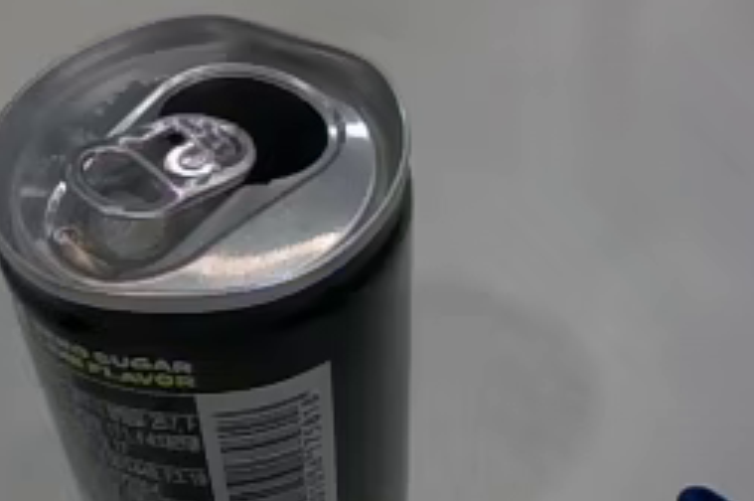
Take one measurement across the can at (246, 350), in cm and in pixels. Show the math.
True size ≈ 5.0 cm
Endpoints: (54, 415), (407, 297)
Apparent size = √((407 − 54)² + (415 − 297)²) = 372 px
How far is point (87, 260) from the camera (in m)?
0.134
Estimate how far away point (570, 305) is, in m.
0.255
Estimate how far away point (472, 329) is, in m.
0.252
